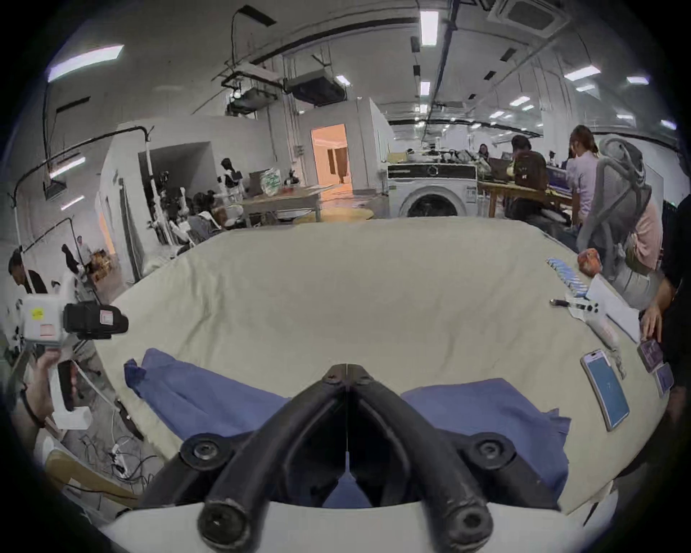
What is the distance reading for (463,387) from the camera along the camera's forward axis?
20.7 centimetres

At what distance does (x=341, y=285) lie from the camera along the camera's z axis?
475 millimetres

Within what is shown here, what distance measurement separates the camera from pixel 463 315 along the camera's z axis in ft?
1.06

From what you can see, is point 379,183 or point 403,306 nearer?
point 403,306

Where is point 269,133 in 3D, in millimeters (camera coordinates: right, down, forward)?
(-2287, -4343, 4926)

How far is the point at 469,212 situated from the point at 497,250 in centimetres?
75.4

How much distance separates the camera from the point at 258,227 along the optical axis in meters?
1.23

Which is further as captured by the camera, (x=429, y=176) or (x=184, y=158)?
(x=184, y=158)

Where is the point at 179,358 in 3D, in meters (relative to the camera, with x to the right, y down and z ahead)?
(-0.328, 0.161, 0.297)

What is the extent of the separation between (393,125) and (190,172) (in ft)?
22.00

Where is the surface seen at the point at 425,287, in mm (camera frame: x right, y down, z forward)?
(174, 23, 421)

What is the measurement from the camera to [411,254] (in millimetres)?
578

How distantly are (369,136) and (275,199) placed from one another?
530.8 cm

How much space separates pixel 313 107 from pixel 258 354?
6971 millimetres

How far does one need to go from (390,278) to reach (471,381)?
300 millimetres

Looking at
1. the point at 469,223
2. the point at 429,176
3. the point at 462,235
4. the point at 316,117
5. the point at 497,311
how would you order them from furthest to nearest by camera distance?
the point at 316,117 > the point at 429,176 > the point at 469,223 > the point at 462,235 > the point at 497,311

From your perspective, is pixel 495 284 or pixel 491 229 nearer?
pixel 495 284

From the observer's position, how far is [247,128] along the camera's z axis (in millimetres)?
4286

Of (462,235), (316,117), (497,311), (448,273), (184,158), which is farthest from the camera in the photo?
(316,117)

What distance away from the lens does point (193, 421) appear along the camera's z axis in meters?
0.19

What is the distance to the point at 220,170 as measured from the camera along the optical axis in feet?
12.83

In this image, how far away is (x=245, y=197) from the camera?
150.5 centimetres

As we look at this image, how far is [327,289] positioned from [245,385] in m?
0.27
